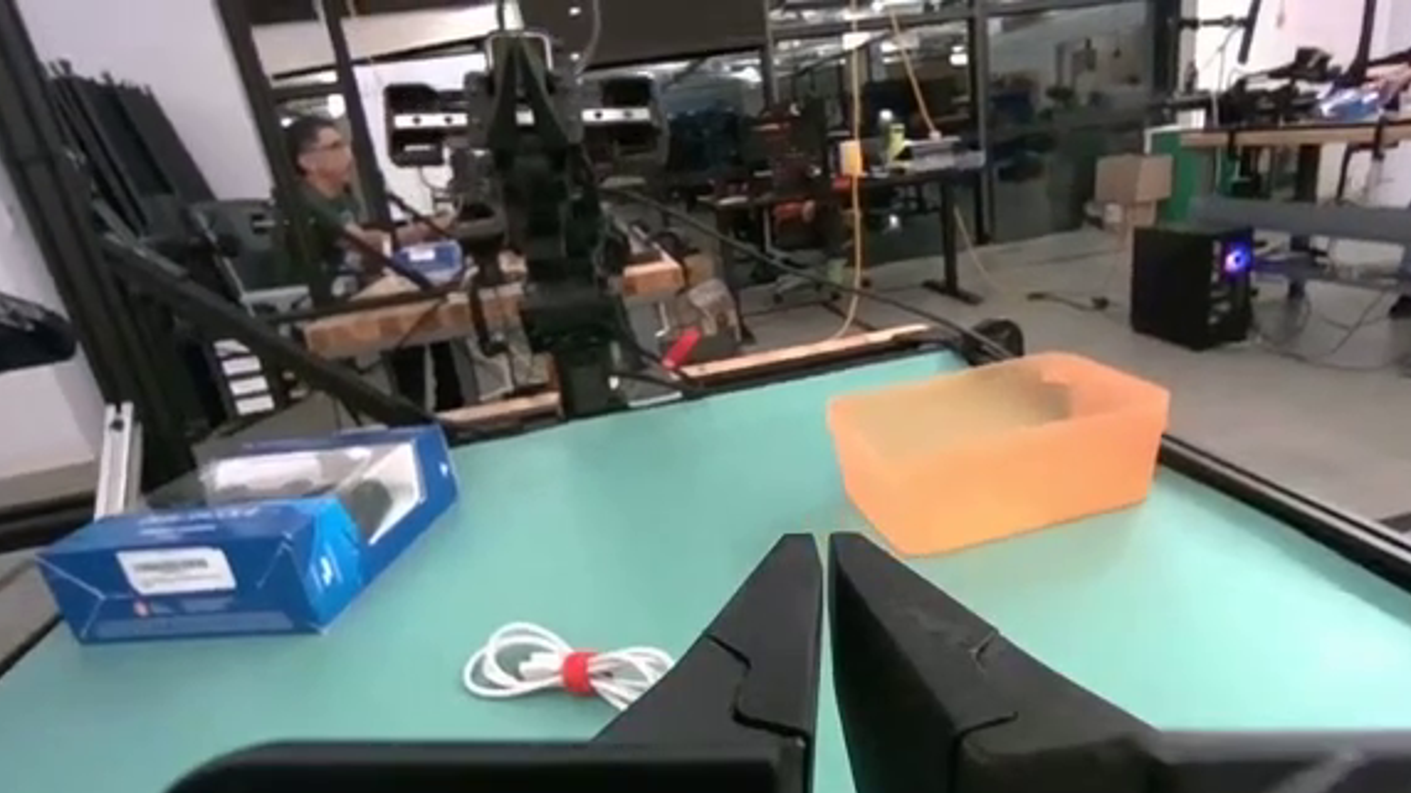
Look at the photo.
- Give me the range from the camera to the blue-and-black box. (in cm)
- 45.0 centimetres
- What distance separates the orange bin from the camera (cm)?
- 44.8 centimetres
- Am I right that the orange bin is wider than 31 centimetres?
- no
